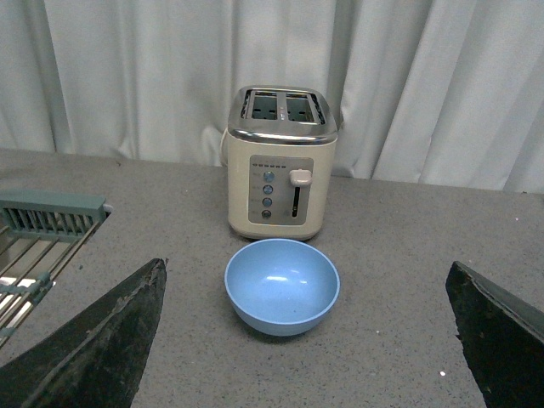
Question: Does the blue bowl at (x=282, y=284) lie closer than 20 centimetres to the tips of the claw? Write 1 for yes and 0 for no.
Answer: 0

